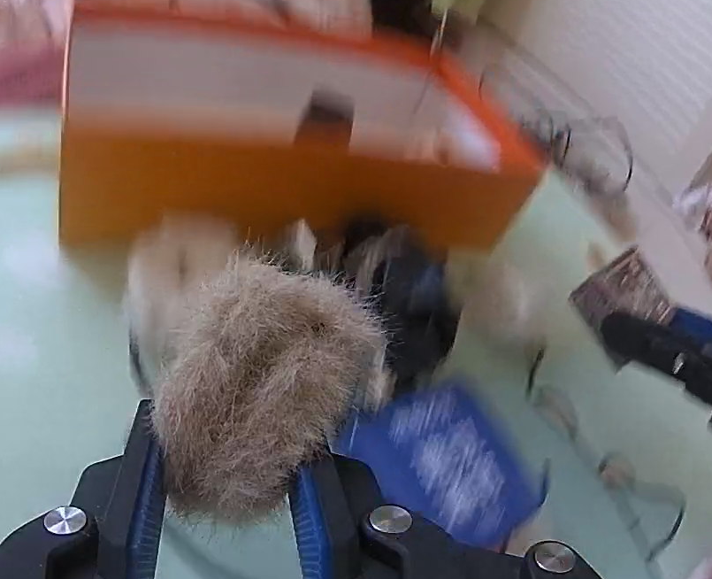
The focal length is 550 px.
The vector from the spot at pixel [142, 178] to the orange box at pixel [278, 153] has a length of 5.1 centimetres.
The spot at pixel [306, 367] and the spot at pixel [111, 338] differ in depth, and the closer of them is the spot at pixel [306, 367].
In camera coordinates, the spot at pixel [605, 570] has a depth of 20.3 centimetres.
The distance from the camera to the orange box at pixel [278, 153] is 19.7 centimetres.
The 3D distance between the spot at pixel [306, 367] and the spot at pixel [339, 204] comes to 14.1 centimetres.
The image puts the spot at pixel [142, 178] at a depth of 18.3 centimetres.
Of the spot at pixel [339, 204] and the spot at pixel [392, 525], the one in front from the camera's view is the spot at pixel [392, 525].
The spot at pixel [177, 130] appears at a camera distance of 17.3 centimetres.
